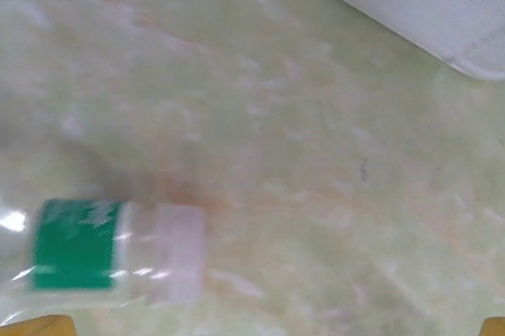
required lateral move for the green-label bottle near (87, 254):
left
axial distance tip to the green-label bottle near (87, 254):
4.2 cm
